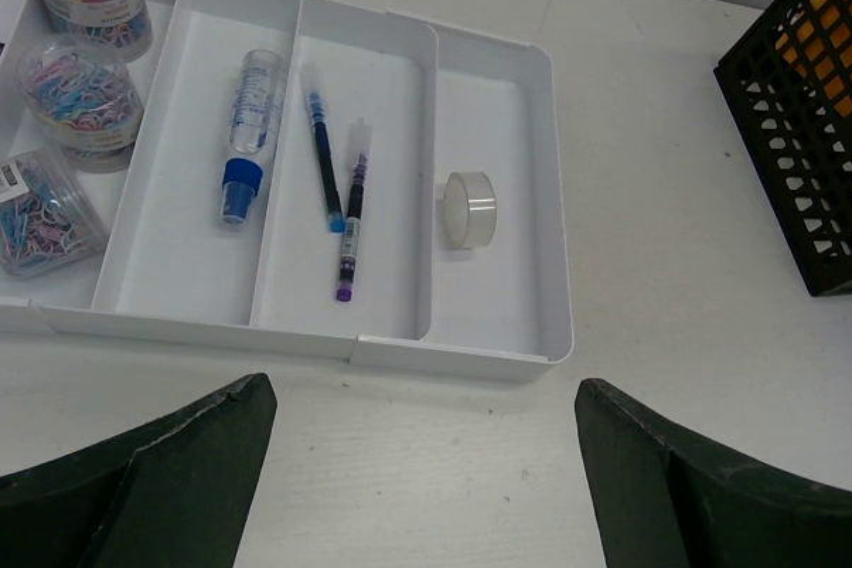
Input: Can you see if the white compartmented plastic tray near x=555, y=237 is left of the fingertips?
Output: No
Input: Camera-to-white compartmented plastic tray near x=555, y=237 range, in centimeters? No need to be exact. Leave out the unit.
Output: 39
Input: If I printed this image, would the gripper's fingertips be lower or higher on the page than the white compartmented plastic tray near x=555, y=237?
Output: Lower
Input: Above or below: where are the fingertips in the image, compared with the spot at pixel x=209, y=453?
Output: Above
